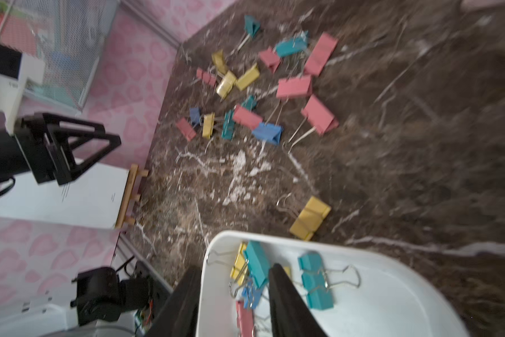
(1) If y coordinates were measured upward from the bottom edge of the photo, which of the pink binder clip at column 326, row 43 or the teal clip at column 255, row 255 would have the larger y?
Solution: the pink binder clip
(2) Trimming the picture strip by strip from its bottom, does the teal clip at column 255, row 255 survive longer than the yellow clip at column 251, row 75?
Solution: no
